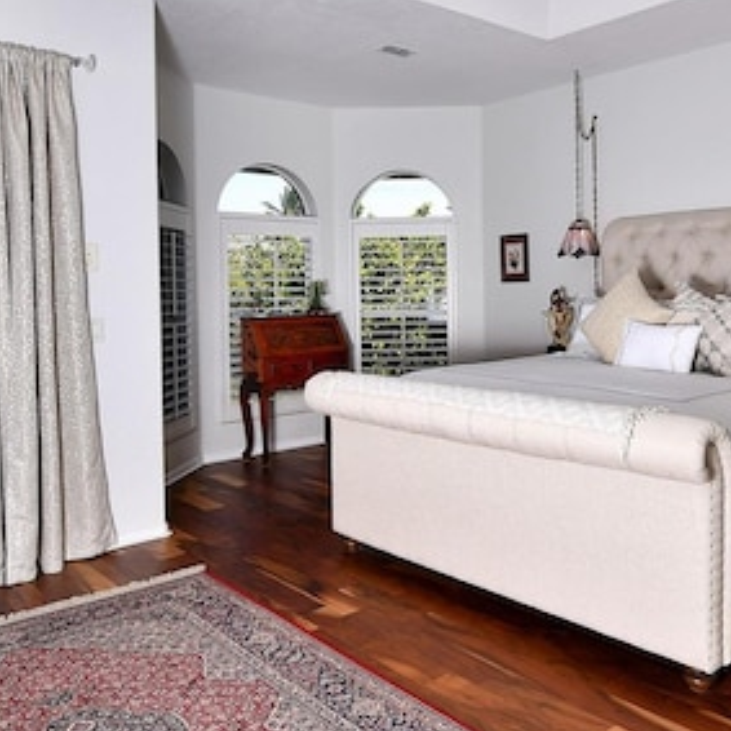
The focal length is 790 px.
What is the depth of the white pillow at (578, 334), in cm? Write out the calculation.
Opposite edges: (590, 299), (592, 360)
True size ≈ 37.2 cm
Size in pixels = √((592 - 590)² + (360 - 299)²) = 61 px
Depth = focal length × true size / size in pixels = 790 × 37.2 / 61 = 481.8 cm
